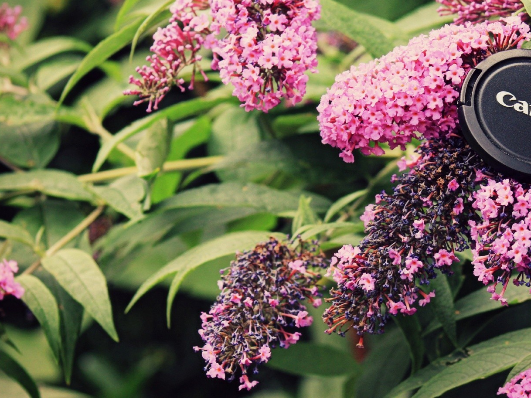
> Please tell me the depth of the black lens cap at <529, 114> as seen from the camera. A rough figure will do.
38 centimeters.
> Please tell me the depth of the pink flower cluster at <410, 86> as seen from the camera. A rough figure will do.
37 centimeters.
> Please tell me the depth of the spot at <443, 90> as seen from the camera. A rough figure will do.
37 centimeters.
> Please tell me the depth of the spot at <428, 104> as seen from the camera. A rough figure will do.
37 centimeters.
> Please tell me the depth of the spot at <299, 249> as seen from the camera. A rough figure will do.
41 centimeters.
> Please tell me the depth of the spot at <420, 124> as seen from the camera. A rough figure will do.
37 centimeters.
